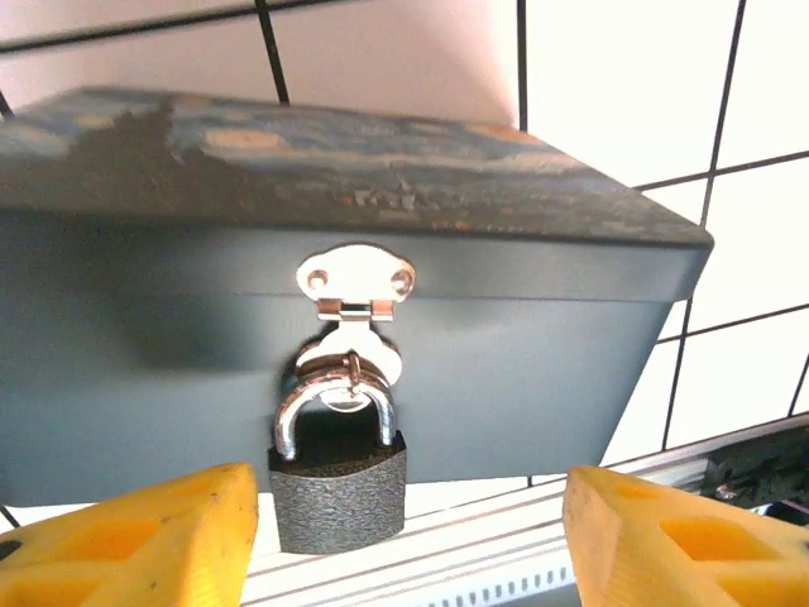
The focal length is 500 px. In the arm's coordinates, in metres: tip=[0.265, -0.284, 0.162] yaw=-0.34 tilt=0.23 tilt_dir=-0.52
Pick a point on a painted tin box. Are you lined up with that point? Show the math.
Painted tin box: at (164, 215)
Spot straight below the gripper: (386, 413)
Error right in the picture ≈ -0.038 m
Error up in the picture ≈ 0.047 m
Picture right, in the arm's axes = (cos(yaw), sin(yaw)) = (cos(-0.34), sin(-0.34)) = (0.943, -0.333)
Picture up, in the arm's axes = (-sin(yaw), cos(yaw)) = (0.333, 0.943)
Move = error right * picture right + error up * picture up = -0.038 * (0.943, -0.333) + 0.047 * (0.333, 0.943) = (-0.020, 0.057) m
Target = tip + move = (0.265, -0.284) + (-0.020, 0.057) = (0.245, -0.227) m
Distance to move = sqrt((-0.020)^2 + 0.057^2) = 0.060 m
Lined up (within 0.02 m)? 0.060 >= 0.02, so no
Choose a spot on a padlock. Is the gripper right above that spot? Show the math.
Padlock: at (338, 483)
Spot straight below the gripper: (386, 413)
Error right in the picture ≈ -0.012 m
Error up in the picture ≈ -0.013 m
Picture right, in the arm's axes = (cos(yaw), sin(yaw)) = (cos(-0.34), sin(-0.34)) = (0.943, -0.333)
Picture up, in the arm's axes = (-sin(yaw), cos(yaw)) = (0.333, 0.943)
Move = error right * picture right + error up * picture up = -0.012 * (0.943, -0.333) + (-0.013) * (0.333, 0.943) = (-0.016, -0.008) m
Target = tip + move = (0.265, -0.284) + (-0.016, -0.008) = (0.249, -0.292) m
Distance to move = sqrt((-0.016)^2 + (-0.008)^2) = 0.018 m
Lined up (within 0.02 m)? 0.018 < 0.02, so yes
